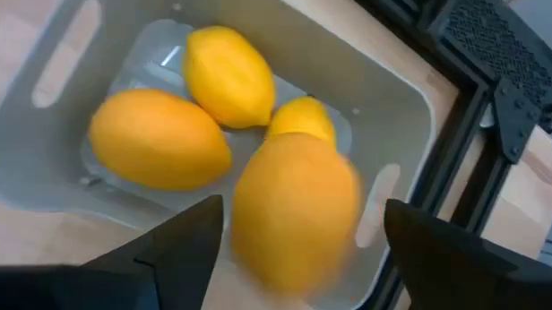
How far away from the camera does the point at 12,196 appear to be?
0.12m

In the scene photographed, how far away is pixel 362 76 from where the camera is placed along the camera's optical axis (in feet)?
0.59

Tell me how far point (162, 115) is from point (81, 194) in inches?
2.33

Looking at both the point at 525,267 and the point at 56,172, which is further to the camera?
the point at 56,172

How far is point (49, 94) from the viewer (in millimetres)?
190

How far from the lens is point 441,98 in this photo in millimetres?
274

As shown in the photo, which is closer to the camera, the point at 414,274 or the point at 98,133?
the point at 414,274

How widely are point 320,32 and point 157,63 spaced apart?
4.58 inches

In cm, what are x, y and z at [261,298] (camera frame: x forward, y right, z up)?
(23.2, -1.2, -11.6)

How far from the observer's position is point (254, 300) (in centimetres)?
22.9

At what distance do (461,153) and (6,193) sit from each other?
0.31 m

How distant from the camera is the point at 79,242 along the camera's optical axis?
19.5 centimetres

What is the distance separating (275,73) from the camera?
0.22 meters

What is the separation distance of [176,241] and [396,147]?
6.73 inches

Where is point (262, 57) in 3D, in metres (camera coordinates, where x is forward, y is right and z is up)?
(0.194, -0.009, 0.065)

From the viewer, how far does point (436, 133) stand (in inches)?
10.69

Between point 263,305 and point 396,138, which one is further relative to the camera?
point 263,305

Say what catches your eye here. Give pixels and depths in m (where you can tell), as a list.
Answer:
- orange citrus (297, 210)
- light grey-blue basket (413, 94): 0.174 m
